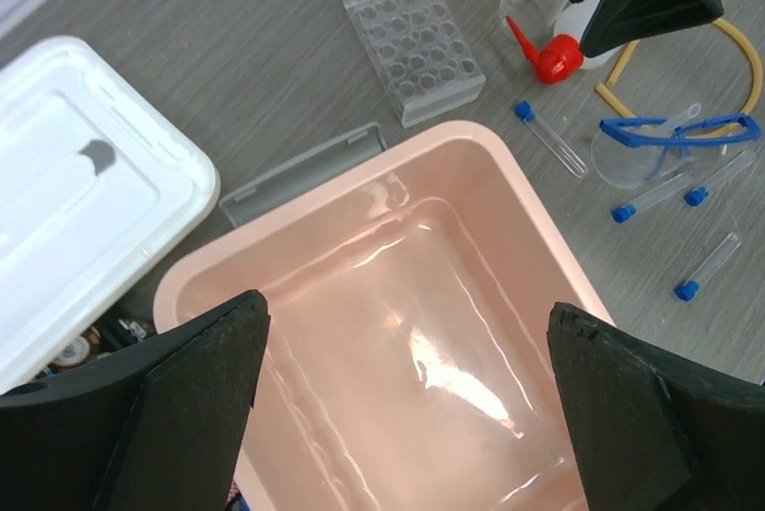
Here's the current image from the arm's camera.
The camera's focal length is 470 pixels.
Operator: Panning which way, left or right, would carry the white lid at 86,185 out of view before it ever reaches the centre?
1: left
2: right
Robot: 2
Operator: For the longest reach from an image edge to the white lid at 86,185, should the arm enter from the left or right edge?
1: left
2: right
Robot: 2
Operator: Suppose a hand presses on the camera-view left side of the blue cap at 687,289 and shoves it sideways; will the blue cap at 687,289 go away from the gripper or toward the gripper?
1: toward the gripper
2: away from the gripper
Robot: 2
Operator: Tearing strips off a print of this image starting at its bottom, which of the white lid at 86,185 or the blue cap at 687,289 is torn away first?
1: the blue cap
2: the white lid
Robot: 1
